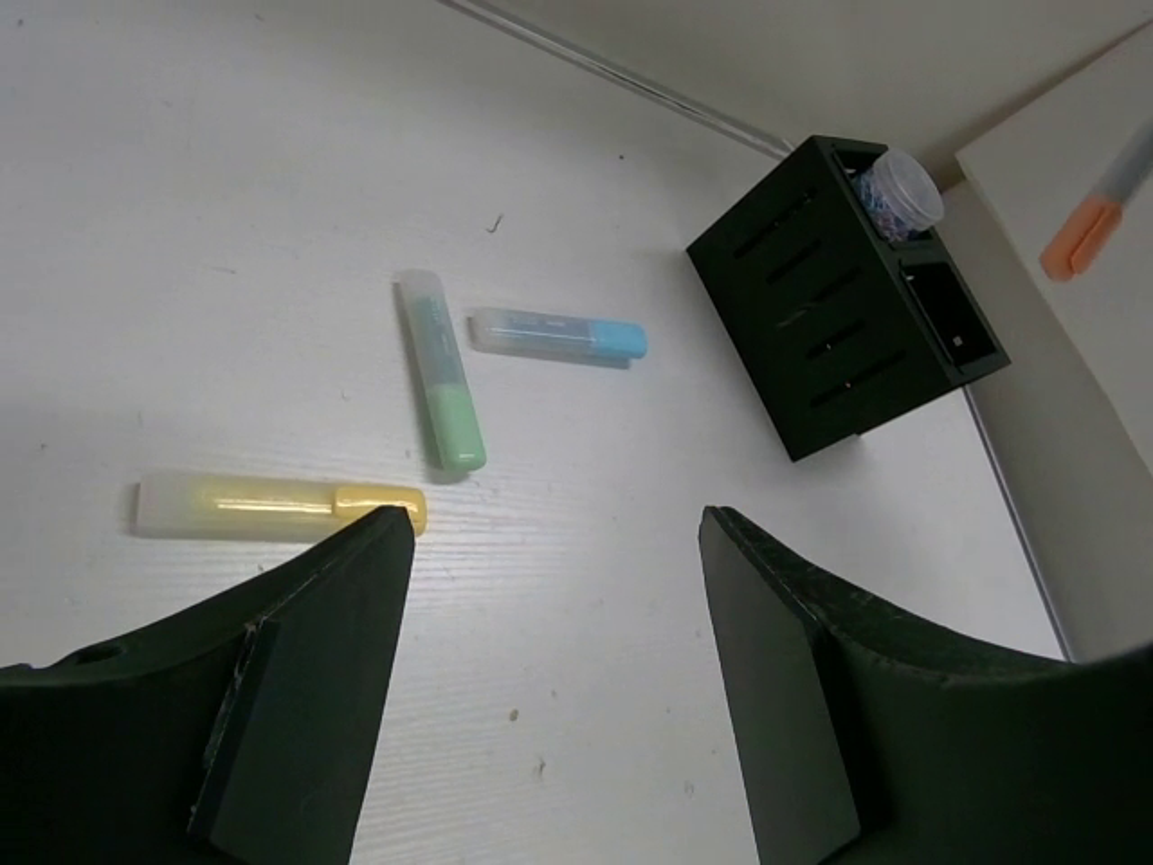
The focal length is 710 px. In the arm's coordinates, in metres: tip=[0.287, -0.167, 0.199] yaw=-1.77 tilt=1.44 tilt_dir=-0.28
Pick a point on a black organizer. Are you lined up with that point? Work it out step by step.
Black organizer: pixel (854, 325)
Going straight down, the gripper lands at: (318, 680)
Error right in the image ≈ 0.278 m
Error up in the image ≈ 0.240 m
Image right, in the arm's axes = (cos(yaw), sin(yaw)) = (cos(-1.77), sin(-1.77)) = (-0.198, -0.980)
Image up, in the arm's axes = (-sin(yaw), cos(yaw)) = (0.980, -0.198)
Move = error right · image right + error up · image up = 0.278 · (-0.198, -0.980) + 0.240 · (0.980, -0.198) = (0.180, -0.320) m
Target = tip + move = (0.287, -0.167) + (0.180, -0.320) = (0.467, -0.487) m
Distance to move = √(0.180² + (-0.320)²) = 0.367 m
Lined up (within 0.02 m)? 0.367 ≥ 0.02, so no
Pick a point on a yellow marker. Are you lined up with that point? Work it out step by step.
Yellow marker: pixel (182, 503)
Going straight down, the gripper lands at: (318, 680)
Error right in the image ≈ -0.067 m
Error up in the image ≈ 0.059 m
Image right, in the arm's axes = (cos(yaw), sin(yaw)) = (cos(-1.77), sin(-1.77)) = (-0.198, -0.980)
Image up, in the arm's axes = (-sin(yaw), cos(yaw)) = (0.980, -0.198)
Move = error right · image right + error up · image up = -0.067 · (-0.198, -0.980) + 0.059 · (0.980, -0.198) = (0.071, 0.054) m
Target = tip + move = (0.287, -0.167) + (0.071, 0.054) = (0.358, -0.113) m
Distance to move = √(0.071² + 0.054²) = 0.089 m
Lined up (within 0.02 m)? 0.089 ≥ 0.02, so no
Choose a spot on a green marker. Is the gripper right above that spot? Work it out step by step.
Green marker: pixel (422, 292)
Going straight down, the gripper lands at: (318, 680)
Error right in the image ≈ 0.014 m
Error up in the image ≈ 0.203 m
Image right, in the arm's axes = (cos(yaw), sin(yaw)) = (cos(-1.77), sin(-1.77)) = (-0.198, -0.980)
Image up, in the arm's axes = (-sin(yaw), cos(yaw)) = (0.980, -0.198)
Move = error right · image right + error up · image up = 0.014 · (-0.198, -0.980) + 0.203 · (0.980, -0.198) = (0.196, -0.054) m
Target = tip + move = (0.287, -0.167) + (0.196, -0.054) = (0.483, -0.221) m
Distance to move = √(0.196² + (-0.054)²) = 0.203 m
Lined up (within 0.02 m)? 0.203 ≥ 0.02, so no
